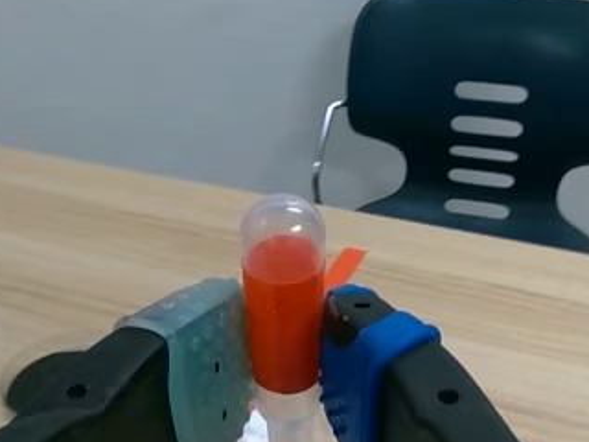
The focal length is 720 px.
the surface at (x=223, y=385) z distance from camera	10.5 centimeters.
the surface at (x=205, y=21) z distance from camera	118.4 centimeters.
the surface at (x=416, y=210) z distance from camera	124.4 centimeters.
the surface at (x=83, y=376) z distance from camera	8.1 centimeters.
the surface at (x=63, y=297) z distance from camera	56.0 centimeters.
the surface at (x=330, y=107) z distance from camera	118.6 centimeters.
